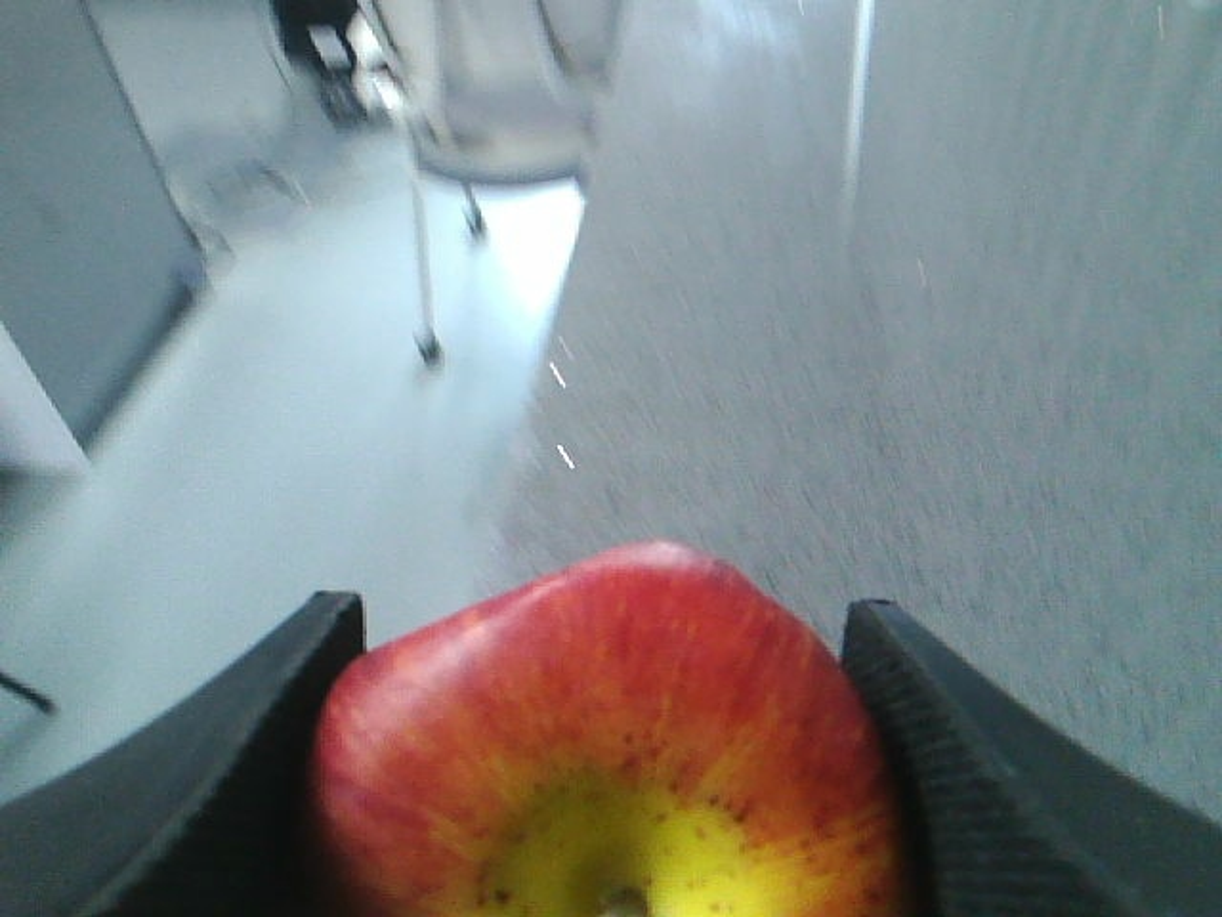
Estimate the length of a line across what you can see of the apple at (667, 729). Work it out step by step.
Physical size ≈ 5.7 cm
Opposite edges: (317, 729), (873, 729)
Size in the image = 873 − 317 = 556 px
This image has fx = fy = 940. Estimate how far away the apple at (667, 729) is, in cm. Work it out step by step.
Distance from the camera = focal length × physical size ÷ size in the image = 940 × 5.7 ÷ 556 = 9.6 cm
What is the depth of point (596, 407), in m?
0.684
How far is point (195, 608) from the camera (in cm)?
165.0
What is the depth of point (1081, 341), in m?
0.693
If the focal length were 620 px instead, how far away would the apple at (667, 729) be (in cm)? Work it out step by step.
Distance from the camera = focal length × physical size ÷ size in the image = 620 × 5.7 ÷ 556 = 6.4 cm
